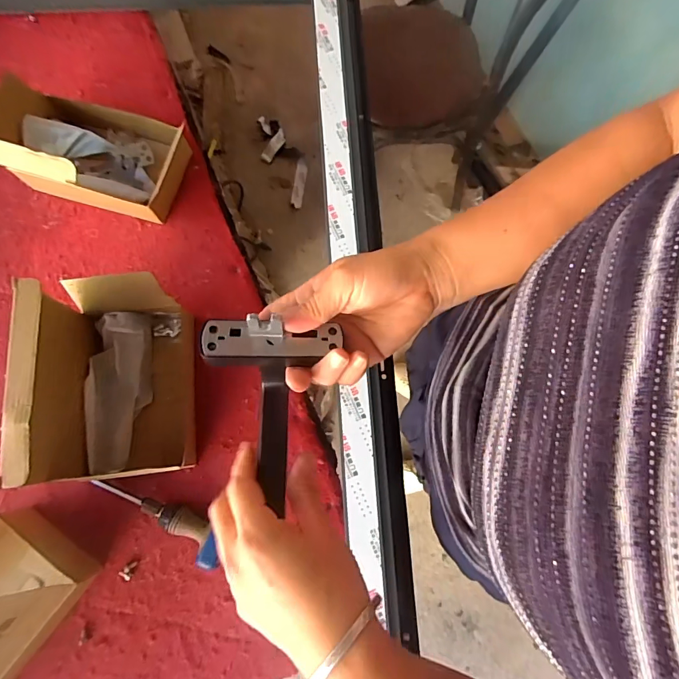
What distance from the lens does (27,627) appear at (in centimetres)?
40.2

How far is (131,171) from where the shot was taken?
58.0 cm

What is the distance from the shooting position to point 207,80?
5.479ft

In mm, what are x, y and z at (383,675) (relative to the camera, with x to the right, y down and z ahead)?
(25, 186, 221)

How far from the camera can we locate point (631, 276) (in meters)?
0.170

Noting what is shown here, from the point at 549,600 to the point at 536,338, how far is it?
11.5 centimetres

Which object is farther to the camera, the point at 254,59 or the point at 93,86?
the point at 254,59

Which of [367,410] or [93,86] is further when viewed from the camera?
[93,86]

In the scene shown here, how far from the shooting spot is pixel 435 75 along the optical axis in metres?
1.105

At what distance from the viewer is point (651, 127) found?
10.93 inches

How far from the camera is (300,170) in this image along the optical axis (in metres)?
1.500

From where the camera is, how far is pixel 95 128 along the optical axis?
1.973ft

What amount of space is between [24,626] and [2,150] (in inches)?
17.98

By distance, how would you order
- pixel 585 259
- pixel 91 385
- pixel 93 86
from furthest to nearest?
pixel 93 86 > pixel 91 385 > pixel 585 259

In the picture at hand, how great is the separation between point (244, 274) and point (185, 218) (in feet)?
0.387

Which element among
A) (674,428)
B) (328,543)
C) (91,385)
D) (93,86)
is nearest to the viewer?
(674,428)

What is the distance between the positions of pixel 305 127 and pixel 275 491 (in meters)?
1.532

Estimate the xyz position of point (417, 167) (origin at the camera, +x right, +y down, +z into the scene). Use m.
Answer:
(0.290, -0.627, 1.524)

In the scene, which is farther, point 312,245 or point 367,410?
point 312,245

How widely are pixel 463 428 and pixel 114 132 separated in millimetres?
608

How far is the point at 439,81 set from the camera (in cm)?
110.6

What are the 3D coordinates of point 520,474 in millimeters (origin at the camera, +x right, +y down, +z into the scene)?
(83, 62, 183)

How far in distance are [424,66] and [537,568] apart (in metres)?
1.253
